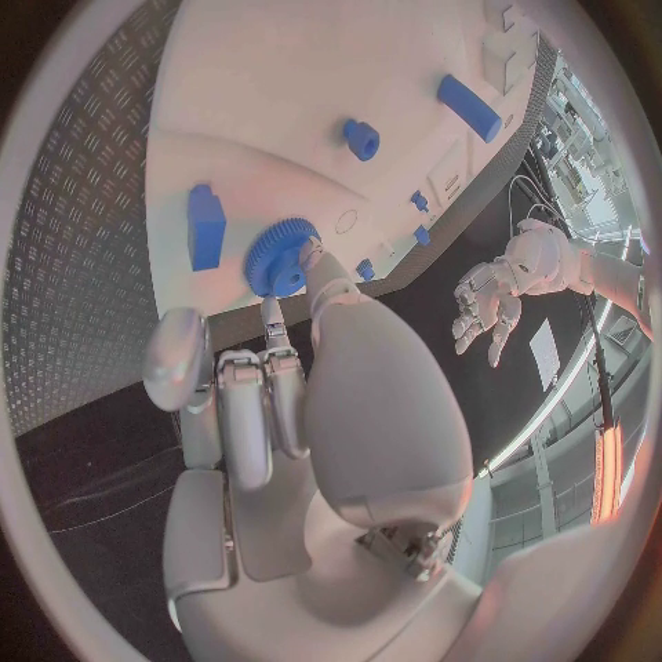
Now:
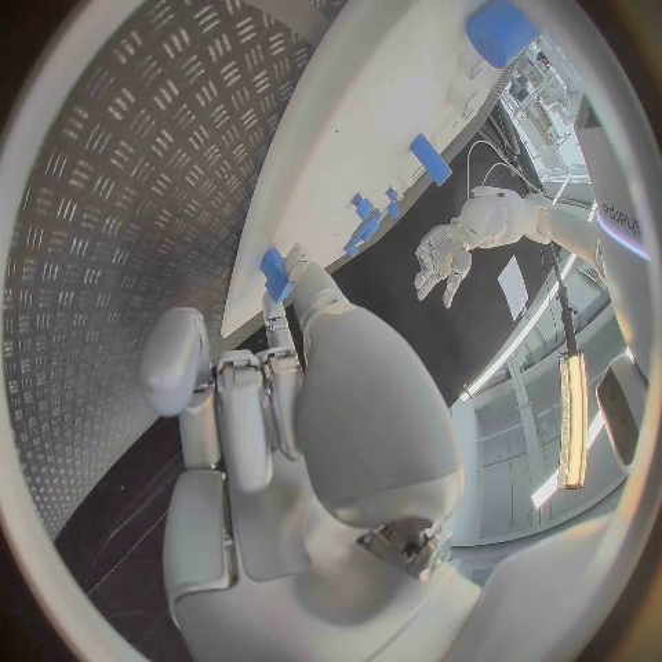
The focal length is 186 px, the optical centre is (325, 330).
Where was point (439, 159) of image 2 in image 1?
[484, 102]
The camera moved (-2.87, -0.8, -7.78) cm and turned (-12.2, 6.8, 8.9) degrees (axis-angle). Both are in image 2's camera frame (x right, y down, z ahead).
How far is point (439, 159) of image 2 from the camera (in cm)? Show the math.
In image 1: (484, 102)
Lens distortion: too large to triangulate
Estimated depth ≈ 11.1 cm
